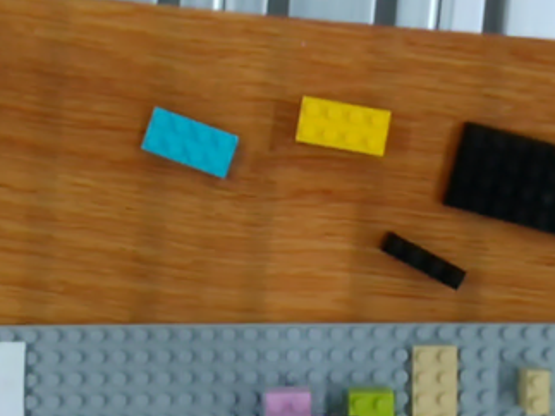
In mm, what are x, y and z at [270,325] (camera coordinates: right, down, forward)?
(-3, 44, 286)

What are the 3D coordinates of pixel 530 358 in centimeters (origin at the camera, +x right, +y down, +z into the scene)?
(9.4, 5.6, 28.5)

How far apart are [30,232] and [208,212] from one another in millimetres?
66

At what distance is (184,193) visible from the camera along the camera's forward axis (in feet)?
0.946

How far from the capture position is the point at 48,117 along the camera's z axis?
0.288 m

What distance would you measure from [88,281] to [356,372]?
0.344 feet

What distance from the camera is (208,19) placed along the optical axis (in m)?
0.288

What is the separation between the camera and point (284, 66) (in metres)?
0.288

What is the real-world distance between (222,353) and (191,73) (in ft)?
0.341

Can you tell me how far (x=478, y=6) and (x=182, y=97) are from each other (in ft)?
0.375

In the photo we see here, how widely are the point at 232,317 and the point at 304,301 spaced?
0.090ft

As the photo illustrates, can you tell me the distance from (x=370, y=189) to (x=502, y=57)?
2.72 inches

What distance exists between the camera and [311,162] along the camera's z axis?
288mm

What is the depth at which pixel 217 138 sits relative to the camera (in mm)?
282

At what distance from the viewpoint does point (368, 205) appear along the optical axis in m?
0.288

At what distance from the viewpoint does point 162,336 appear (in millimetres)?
285

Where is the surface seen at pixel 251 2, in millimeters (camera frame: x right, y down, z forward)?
(-9, -76, 289)

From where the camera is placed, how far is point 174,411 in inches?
11.27
